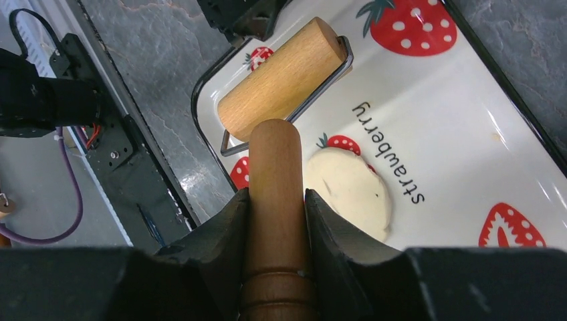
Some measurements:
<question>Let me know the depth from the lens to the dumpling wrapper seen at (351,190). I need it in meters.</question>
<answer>0.292</answer>
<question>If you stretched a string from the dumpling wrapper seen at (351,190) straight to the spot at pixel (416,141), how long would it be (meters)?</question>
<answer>0.077</answer>
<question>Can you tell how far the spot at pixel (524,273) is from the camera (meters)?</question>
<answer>0.032</answer>
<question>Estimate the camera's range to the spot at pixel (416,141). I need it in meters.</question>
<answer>0.261</answer>
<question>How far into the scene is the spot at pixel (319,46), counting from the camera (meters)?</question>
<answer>0.167</answer>
